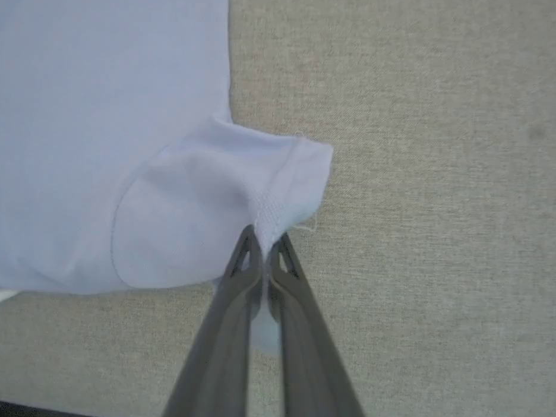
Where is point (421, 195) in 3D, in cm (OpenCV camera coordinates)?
(7.6, -0.7, 16.2)

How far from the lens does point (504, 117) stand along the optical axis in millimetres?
167

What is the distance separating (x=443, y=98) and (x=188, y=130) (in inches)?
5.56

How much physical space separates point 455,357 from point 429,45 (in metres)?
0.171

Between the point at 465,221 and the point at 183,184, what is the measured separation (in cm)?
14.9

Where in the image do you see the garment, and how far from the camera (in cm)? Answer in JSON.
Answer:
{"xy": [192, 214], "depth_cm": 13.8}

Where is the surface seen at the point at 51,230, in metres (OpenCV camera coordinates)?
(-0.126, 0.012, 0.151)

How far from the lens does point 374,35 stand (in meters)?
0.168

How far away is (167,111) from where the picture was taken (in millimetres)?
162

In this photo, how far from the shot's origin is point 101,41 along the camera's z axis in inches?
6.56

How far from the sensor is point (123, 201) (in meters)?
0.149

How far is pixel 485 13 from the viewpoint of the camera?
0.173 meters

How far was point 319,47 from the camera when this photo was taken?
0.167 meters

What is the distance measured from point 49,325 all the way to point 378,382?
0.193 meters

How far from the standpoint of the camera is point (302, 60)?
16.6 cm
